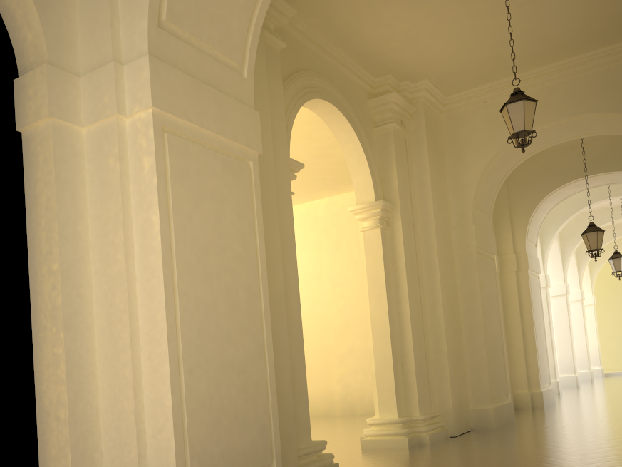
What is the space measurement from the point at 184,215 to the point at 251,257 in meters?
0.91

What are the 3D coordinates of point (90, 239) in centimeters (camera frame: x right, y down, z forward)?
(-182, 5, 523)

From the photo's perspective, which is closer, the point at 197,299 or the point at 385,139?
the point at 197,299

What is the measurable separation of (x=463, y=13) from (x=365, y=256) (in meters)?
4.09

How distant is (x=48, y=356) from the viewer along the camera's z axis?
4883 millimetres

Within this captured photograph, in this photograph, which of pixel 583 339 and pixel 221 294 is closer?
pixel 221 294

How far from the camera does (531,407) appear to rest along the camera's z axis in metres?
15.3

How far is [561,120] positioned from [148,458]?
1006 cm

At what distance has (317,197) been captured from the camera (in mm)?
19453

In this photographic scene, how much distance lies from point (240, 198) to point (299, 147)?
9.47 meters

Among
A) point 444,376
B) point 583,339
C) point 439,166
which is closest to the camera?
point 444,376

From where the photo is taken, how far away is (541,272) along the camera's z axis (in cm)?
2086

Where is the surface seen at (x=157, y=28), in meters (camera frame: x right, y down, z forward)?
(-1.25, -1.64, 5.41)

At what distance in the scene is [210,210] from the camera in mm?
5545

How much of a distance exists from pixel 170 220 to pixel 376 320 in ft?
20.9

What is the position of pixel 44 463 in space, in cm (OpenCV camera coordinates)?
(-212, 181, 476)

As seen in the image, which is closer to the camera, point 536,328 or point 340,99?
point 340,99

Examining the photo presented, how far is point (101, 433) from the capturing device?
4886 millimetres

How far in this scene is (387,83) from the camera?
1183cm

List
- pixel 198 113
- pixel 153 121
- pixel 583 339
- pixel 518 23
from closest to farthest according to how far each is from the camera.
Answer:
pixel 153 121 < pixel 198 113 < pixel 518 23 < pixel 583 339

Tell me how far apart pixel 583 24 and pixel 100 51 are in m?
8.26

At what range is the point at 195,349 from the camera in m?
5.02

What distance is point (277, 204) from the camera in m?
7.90
